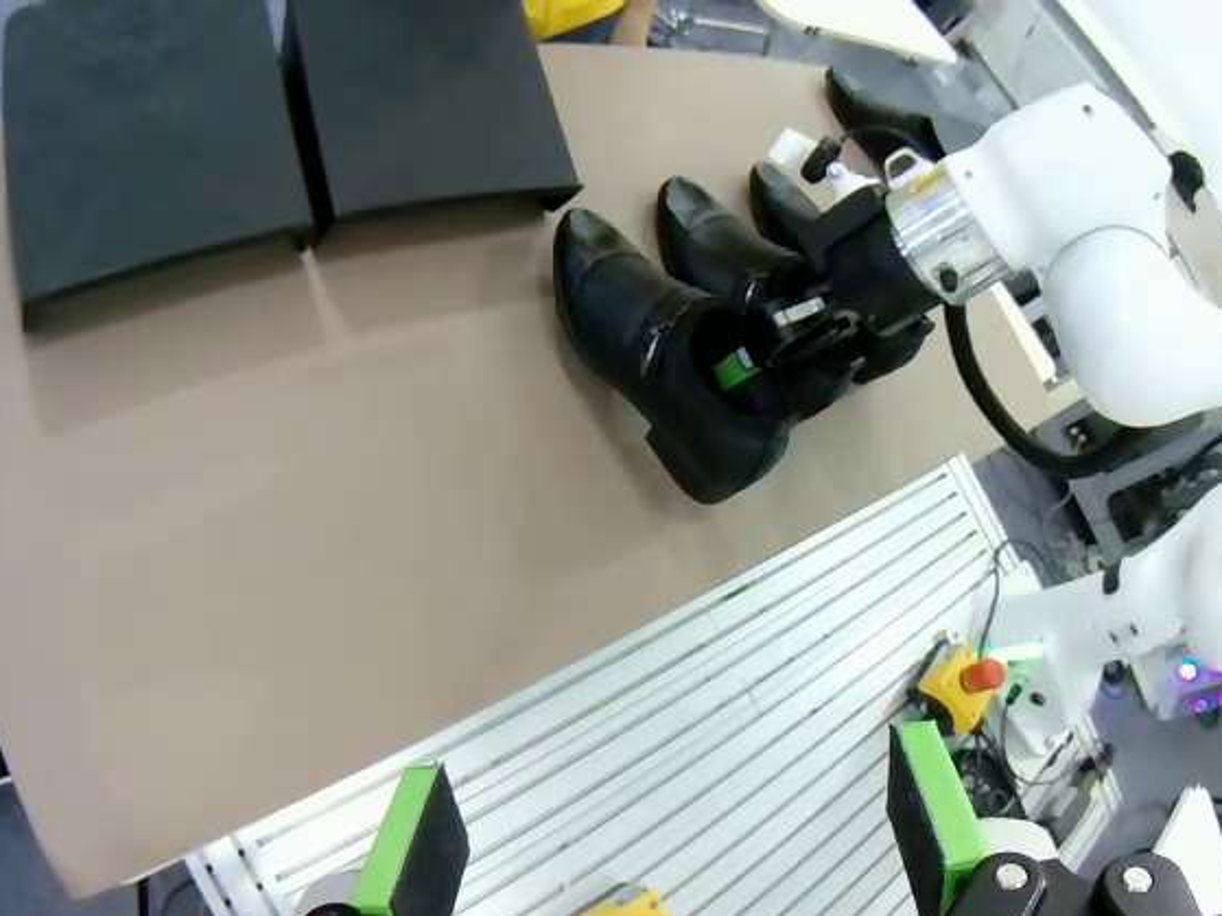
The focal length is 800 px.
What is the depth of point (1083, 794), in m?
0.957
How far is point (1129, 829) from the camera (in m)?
2.233
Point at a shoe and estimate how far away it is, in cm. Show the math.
Pixel: (654, 337)
Edge pixels: (610, 386), (721, 300)
Span in pixels = √((721 − 610)² + (386 − 300)²) = 140 px
Real span ≈ 10.4 cm
Depth = focal length × real span / span in pixels = 800 × 10.4 / 140 = 59.4 cm
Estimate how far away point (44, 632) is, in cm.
37.3
